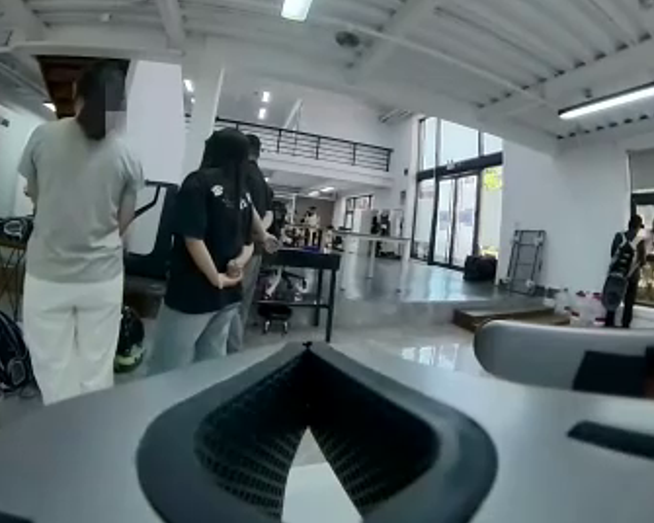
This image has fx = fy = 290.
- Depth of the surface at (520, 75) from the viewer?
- Approx. 2.36 m.
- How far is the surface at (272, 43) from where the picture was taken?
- Approx. 2.40 m.
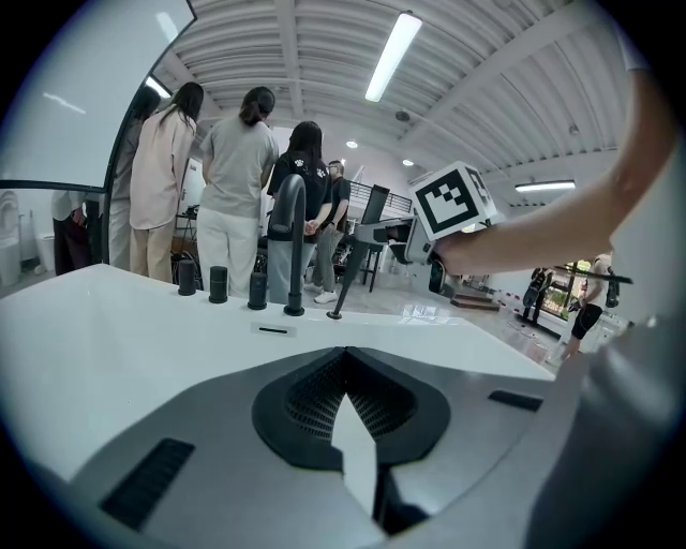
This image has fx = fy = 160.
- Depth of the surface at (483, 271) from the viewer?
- Approx. 0.16 m.
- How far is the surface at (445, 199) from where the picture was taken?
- Approx. 0.14 m.
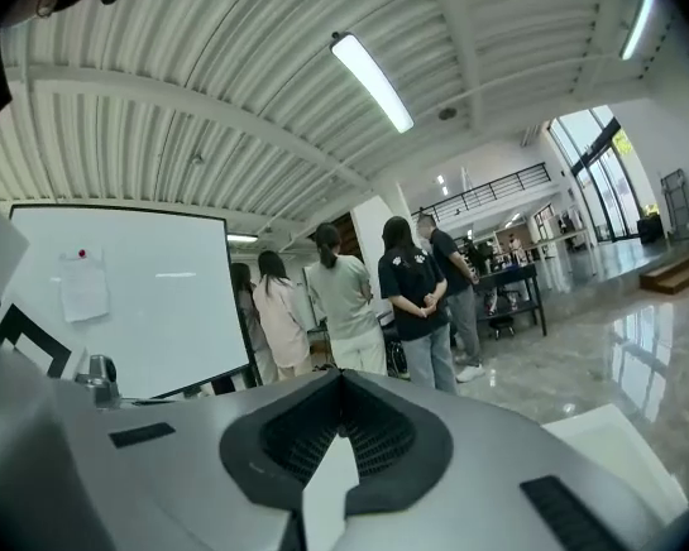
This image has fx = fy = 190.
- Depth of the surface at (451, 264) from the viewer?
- Approx. 1.52 m.
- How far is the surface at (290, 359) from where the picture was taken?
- Approx. 1.24 m.
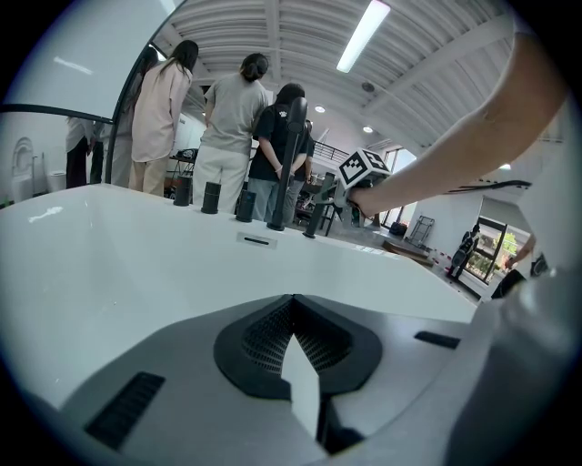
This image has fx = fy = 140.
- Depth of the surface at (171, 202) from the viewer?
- Approx. 0.33 m.
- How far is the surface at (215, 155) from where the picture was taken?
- Approx. 0.70 m.
